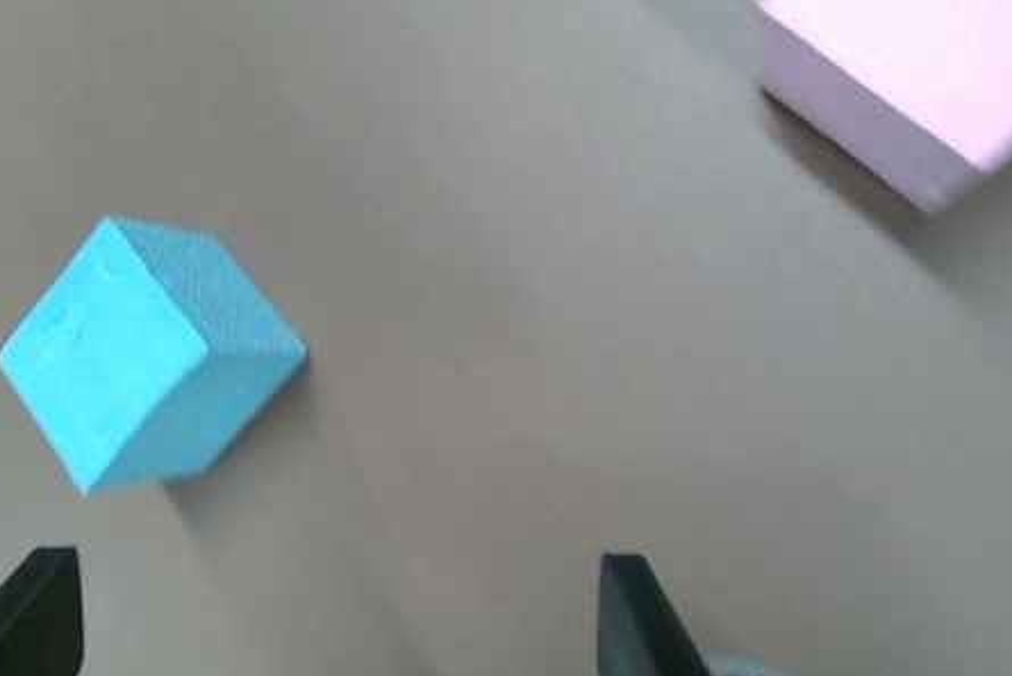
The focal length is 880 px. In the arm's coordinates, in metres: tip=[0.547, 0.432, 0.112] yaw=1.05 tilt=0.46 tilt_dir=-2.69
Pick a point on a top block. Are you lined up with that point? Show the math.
Top block: pixel (954, 3)
Spot straight below the gripper: (519, 489)
Gap right in the image ~ 0.118 m
Gap up in the image ~ 0.115 m
Image right, in the arm's axes = (cos(yaw), sin(yaw)) = (cos(1.05), sin(1.05)) = (0.498, 0.867)
Image up, in the arm's axes = (-sin(yaw), cos(yaw)) = (-0.867, 0.498)
Move = gap right * image right + gap up * image up = 0.118 * (0.498, 0.867) + 0.115 * (-0.867, 0.498) = (-0.041, 0.160) m
Target = tip + move = (0.547, 0.432) + (-0.041, 0.160) = (0.506, 0.592) m
Length of the move = sqrt((-0.041)**2 + 0.160**2) = 0.165 m
Lined up (within 0.02 m)? 0.165 >= 0.02, so no
